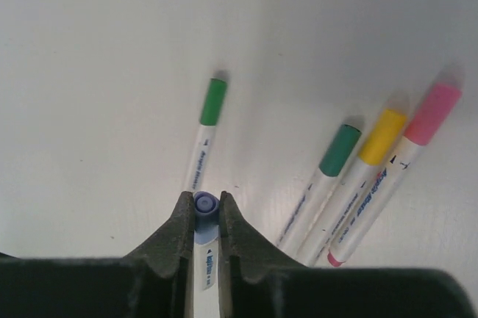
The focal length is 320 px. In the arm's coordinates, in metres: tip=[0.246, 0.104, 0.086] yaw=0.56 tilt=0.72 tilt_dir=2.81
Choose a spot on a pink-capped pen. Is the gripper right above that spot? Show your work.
Pink-capped pen: at (388, 182)
Spot straight below the gripper: (264, 152)
Gap right in the image ≈ 0.075 m
Gap up in the image ≈ -0.003 m
Image right, in the arm's axes = (cos(yaw), sin(yaw)) = (cos(0.56), sin(0.56)) = (0.847, 0.531)
Image up, in the arm's axes = (-sin(yaw), cos(yaw)) = (-0.531, 0.847)
Move = gap right × image right + gap up × image up = 0.075 × (0.847, 0.531) + (-0.003) × (-0.531, 0.847) = (0.065, 0.037) m
New position = tip + move = (0.246, 0.104) + (0.065, 0.037) = (0.311, 0.141) m
Length of the move = √(0.065² + 0.037²) = 0.075 m
Lined up (within 0.02 m)? 0.075 ≥ 0.02, so no
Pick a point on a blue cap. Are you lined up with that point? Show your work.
Blue cap: at (206, 206)
Spot straight below the gripper: (264, 152)
Gap right in the image ≈ 0.009 m, ignoring height (the point only appears left of the landing spot because of the viewpoint)
Gap up in the image ≈ 0.006 m, ignoring height (the point only appears below the landing spot because of the viewpoint)
Image right, in the arm's axes = (cos(yaw), sin(yaw)) = (cos(0.56), sin(0.56)) = (0.847, 0.531)
Image up, in the arm's axes = (-sin(yaw), cos(yaw)) = (-0.531, 0.847)
Move = gap right × image right + gap up × image up = 0.009 × (0.847, 0.531) + 0.006 × (-0.531, 0.847) = (0.004, 0.010) m
New position = tip + move = (0.246, 0.104) + (0.004, 0.010) = (0.250, 0.114) m
Length of the move = √(0.004² + 0.010²) = 0.011 m
Lined up (within 0.02 m)? 0.011 < 0.02, so yes
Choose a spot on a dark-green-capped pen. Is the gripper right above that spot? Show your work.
Dark-green-capped pen: at (321, 186)
Spot straight below the gripper: (264, 152)
Gap right in the image ≈ 0.040 m
Gap up in the image ≈ -0.013 m
Image right, in the arm's axes = (cos(yaw), sin(yaw)) = (cos(0.56), sin(0.56)) = (0.847, 0.531)
Image up, in the arm's axes = (-sin(yaw), cos(yaw)) = (-0.531, 0.847)
Move = gap right × image right + gap up × image up = 0.040 × (0.847, 0.531) + (-0.013) × (-0.531, 0.847) = (0.041, 0.010) m
New position = tip + move = (0.246, 0.104) + (0.041, 0.010) = (0.287, 0.114) m
Length of the move = √(0.041² + 0.010²) = 0.042 m
Lined up (within 0.02 m)? 0.042 ≥ 0.02, so no
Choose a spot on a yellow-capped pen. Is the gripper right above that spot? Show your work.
Yellow-capped pen: at (359, 182)
Spot straight below the gripper: (264, 152)
Gap right in the image ≈ 0.060 m
Gap up in the image ≈ -0.006 m
Image right, in the arm's axes = (cos(yaw), sin(yaw)) = (cos(0.56), sin(0.56)) = (0.847, 0.531)
Image up, in the arm's axes = (-sin(yaw), cos(yaw)) = (-0.531, 0.847)
Move = gap right × image right + gap up × image up = 0.060 × (0.847, 0.531) + (-0.006) × (-0.531, 0.847) = (0.054, 0.027) m
New position = tip + move = (0.246, 0.104) + (0.054, 0.027) = (0.300, 0.131) m
Length of the move = √(0.054² + 0.027²) = 0.060 m
Lined up (within 0.02 m)? 0.060 ≥ 0.02, so no
